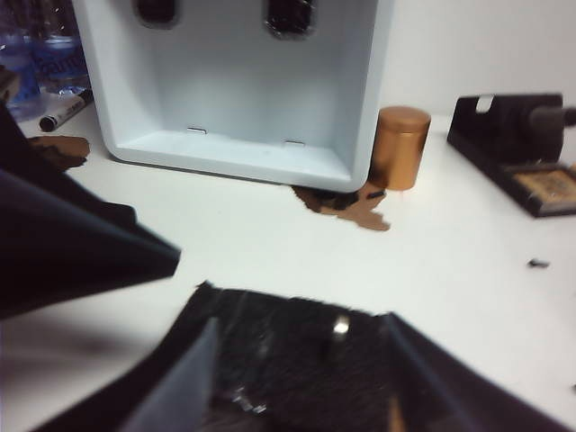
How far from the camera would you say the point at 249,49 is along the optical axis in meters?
0.347

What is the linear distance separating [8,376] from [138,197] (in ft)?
0.555

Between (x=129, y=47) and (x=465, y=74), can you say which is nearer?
(x=129, y=47)

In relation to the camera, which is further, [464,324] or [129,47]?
[129,47]

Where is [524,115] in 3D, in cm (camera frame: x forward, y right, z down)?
(37.7, 21.2, -9.1)

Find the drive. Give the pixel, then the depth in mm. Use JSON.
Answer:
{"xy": [340, 326], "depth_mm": 207}

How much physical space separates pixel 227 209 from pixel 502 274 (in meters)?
0.212

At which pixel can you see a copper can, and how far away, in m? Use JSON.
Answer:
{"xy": [400, 148], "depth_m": 0.349}

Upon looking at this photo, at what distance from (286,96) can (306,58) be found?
39 mm

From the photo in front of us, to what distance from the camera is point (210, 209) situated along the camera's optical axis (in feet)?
1.099

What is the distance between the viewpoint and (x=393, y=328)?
103 millimetres

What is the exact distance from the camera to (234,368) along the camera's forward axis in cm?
18.8

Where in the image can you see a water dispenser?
(238, 80)

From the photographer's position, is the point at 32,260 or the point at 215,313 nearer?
the point at 32,260

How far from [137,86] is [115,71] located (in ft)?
0.081

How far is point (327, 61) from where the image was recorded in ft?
1.108

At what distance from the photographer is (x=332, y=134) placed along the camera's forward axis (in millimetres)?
374

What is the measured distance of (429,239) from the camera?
318mm

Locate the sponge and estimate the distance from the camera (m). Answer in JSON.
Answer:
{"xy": [297, 360], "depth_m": 0.191}

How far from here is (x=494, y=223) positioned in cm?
34.0

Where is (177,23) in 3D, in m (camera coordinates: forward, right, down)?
(0.339, -0.095, -0.157)
